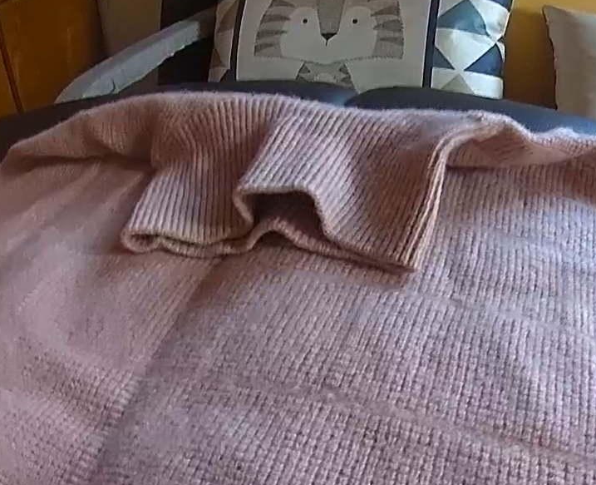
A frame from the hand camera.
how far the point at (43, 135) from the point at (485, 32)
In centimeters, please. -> roughly 66.5 centimeters
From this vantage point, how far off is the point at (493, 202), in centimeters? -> roughly 25.7 centimeters
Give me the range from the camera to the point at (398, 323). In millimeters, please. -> roughly 190 millimeters
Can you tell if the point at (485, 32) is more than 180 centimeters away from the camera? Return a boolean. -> false
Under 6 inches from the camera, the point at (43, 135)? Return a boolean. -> false
